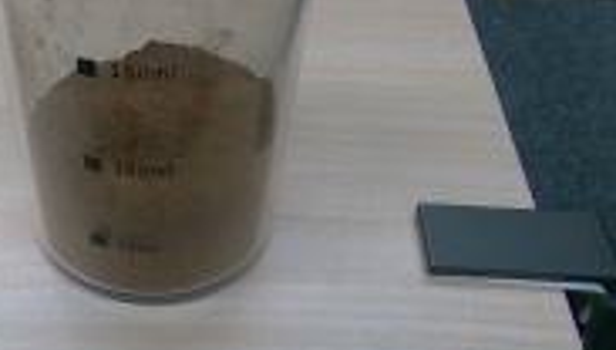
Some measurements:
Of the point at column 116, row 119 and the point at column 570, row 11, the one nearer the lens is the point at column 116, row 119.
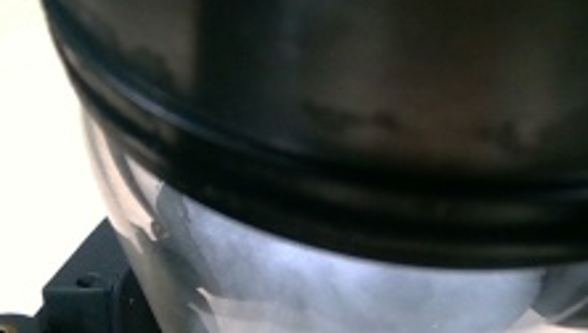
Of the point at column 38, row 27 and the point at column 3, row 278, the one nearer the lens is the point at column 3, row 278.
